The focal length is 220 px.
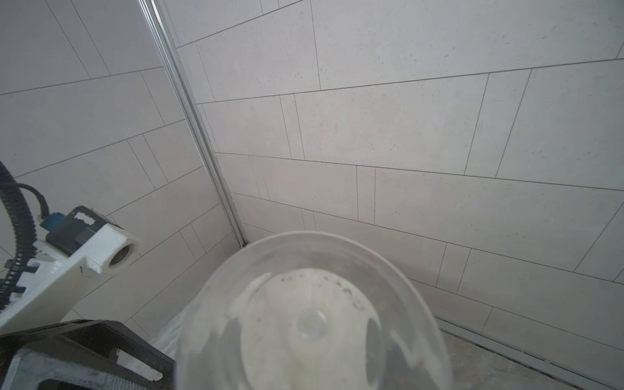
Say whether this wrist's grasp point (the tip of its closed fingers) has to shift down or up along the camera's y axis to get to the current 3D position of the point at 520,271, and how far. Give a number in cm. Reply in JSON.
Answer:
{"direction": "down", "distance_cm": 4.8}

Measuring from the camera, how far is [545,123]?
25.9 centimetres

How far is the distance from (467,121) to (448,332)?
0.411m

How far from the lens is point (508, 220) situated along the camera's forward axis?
0.331 metres

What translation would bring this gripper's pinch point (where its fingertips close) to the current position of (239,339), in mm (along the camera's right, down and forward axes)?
(-33, 12, 16)

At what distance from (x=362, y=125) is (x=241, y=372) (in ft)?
1.241

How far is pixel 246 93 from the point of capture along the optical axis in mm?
475

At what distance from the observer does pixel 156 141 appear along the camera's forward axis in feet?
1.796

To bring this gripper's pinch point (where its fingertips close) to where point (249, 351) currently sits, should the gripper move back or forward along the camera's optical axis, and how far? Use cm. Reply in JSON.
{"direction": "back", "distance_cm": 2.4}

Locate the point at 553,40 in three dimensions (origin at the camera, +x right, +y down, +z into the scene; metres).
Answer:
(0.259, -0.160, 0.226)

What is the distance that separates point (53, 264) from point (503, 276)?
1.890ft

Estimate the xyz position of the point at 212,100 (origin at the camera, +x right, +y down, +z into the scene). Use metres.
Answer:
(-0.223, -0.246, 0.541)

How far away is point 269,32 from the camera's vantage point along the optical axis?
14.89 inches

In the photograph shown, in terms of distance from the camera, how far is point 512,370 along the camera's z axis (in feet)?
1.308

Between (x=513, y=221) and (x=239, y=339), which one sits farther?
(x=513, y=221)

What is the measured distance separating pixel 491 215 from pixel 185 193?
2.286 ft

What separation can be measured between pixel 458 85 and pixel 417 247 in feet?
0.908

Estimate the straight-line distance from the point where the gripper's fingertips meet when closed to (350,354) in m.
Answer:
0.028

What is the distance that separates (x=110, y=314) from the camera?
1.785 ft

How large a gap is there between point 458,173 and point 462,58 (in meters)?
0.146

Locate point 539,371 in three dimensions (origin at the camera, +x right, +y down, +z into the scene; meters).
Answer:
(0.432, 0.278, 0.396)

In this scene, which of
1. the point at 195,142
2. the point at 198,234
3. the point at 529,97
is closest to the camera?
the point at 529,97

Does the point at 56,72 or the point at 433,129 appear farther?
the point at 56,72

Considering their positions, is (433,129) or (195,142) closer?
(433,129)

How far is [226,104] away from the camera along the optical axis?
1.720 ft

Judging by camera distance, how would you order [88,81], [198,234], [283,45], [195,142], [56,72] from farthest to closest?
[198,234]
[195,142]
[88,81]
[56,72]
[283,45]

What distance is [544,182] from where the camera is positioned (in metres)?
0.287
